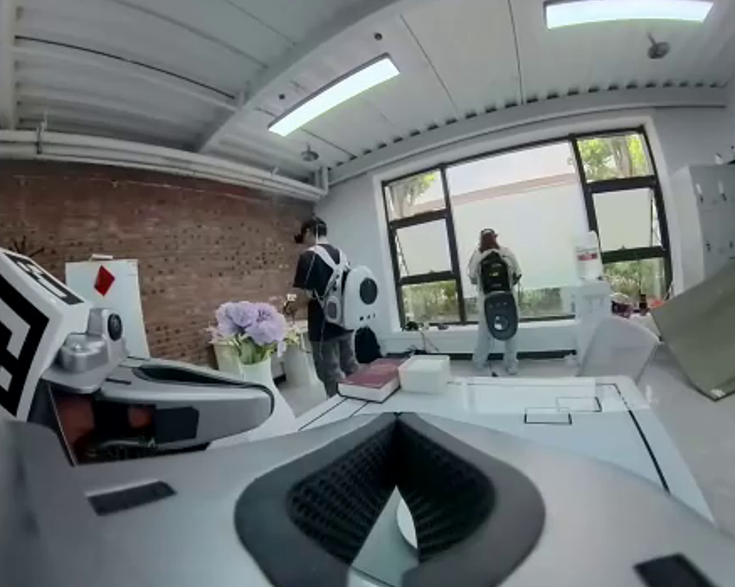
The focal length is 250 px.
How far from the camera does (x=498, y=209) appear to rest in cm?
279.2

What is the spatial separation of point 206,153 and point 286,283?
1.938 m

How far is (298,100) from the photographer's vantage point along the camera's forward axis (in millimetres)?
2088

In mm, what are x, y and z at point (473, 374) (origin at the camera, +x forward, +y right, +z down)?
(2589, 1165, 913)

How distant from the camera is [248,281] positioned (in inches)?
121.20

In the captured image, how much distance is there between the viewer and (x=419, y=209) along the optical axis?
11.166ft

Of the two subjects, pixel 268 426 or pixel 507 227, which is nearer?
pixel 268 426

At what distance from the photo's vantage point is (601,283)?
1724 millimetres

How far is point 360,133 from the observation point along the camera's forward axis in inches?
111.09

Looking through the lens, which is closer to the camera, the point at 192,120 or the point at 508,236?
the point at 192,120

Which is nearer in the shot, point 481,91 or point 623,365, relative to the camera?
point 623,365

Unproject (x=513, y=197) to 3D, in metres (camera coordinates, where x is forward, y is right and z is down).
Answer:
(2.661, 1.765, -1.189)

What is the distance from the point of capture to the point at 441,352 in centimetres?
314.0

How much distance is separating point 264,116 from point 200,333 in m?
2.369

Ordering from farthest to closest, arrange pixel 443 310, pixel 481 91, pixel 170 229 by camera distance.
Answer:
1. pixel 443 310
2. pixel 170 229
3. pixel 481 91

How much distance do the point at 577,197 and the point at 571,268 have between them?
0.844 m

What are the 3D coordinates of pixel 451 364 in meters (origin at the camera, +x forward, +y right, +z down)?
(2.986, 1.039, 0.894)

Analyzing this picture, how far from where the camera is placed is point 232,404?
136mm

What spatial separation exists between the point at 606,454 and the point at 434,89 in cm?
288.9

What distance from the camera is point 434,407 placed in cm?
57.6

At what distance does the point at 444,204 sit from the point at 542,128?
1.525 metres

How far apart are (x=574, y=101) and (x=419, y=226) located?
2468 millimetres

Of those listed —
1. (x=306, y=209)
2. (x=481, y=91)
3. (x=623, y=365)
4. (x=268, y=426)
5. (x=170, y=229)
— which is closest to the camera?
(x=268, y=426)
